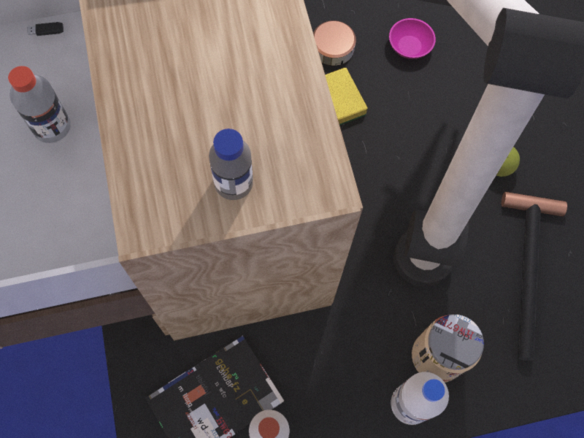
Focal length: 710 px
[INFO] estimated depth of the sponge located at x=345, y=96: 1338 mm.
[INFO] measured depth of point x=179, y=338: 1192 mm.
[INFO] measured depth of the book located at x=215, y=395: 1156 mm.
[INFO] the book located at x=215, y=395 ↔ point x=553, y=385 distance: 562 mm.
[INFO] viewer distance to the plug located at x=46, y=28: 1040 mm.
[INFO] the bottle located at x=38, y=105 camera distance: 899 mm.
